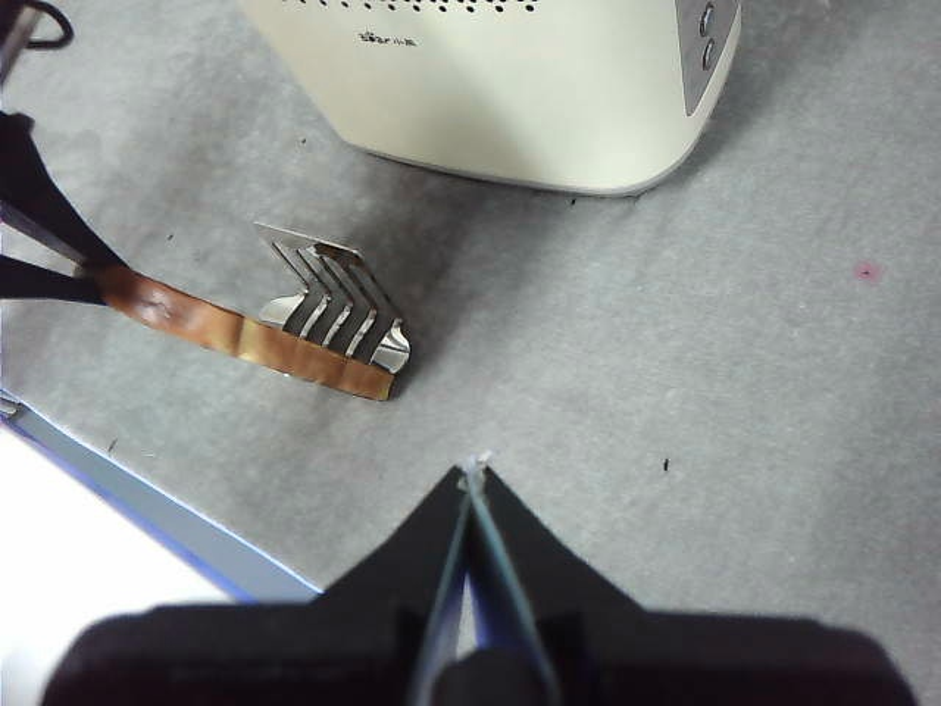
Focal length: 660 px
Sideways distance, fingertips to the toaster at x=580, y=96?
=> 4.4 cm to the right
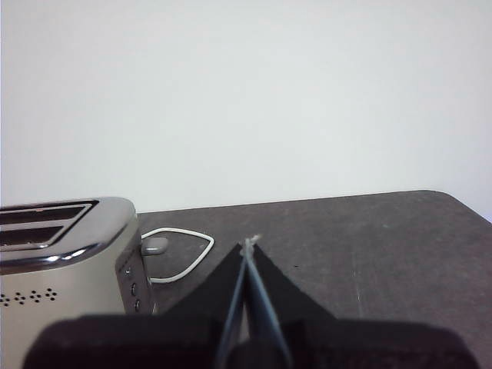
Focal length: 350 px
Sideways distance, fingertips to the toaster?
=> 15.8 cm to the left
